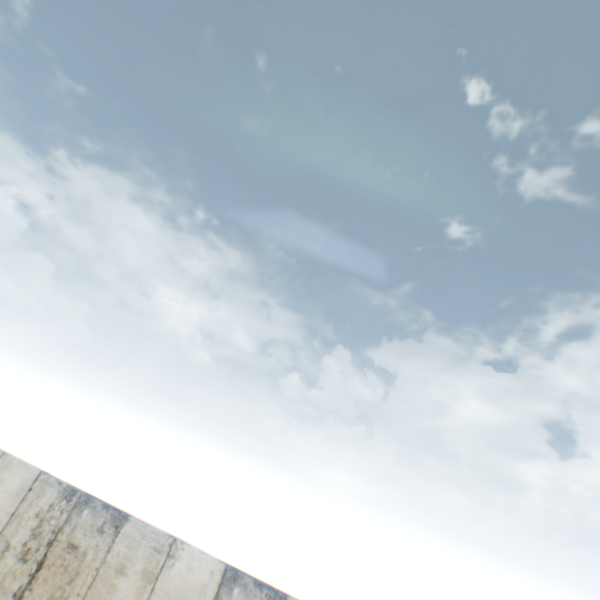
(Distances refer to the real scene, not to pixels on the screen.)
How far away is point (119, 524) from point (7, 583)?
226cm

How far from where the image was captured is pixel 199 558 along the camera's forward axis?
21.0 ft

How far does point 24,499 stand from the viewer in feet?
23.2

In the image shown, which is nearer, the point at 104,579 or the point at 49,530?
the point at 104,579

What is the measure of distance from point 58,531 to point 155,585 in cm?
250

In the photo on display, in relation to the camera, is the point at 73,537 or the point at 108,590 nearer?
the point at 108,590

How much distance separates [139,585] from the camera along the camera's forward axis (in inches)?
244

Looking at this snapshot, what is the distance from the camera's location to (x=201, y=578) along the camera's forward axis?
6219 mm

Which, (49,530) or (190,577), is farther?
(49,530)

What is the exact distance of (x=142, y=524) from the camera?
22.1 ft

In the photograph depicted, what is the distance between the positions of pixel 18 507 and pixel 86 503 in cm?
158

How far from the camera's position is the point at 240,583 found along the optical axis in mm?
6155

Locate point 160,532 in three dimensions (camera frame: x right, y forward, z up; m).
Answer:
(-2.98, 6.64, -4.91)

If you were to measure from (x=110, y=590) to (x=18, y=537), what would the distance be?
2.46 metres

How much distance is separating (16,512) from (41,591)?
176 centimetres

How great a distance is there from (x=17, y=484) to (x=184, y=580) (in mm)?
4598

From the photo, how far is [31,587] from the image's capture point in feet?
20.5

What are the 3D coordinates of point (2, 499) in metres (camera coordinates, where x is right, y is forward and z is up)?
(-6.81, 7.09, -4.53)

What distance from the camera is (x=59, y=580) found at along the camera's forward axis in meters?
6.30

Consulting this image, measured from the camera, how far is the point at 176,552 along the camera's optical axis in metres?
6.45

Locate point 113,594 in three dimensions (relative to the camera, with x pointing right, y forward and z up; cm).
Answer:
(-369, 616, -576)
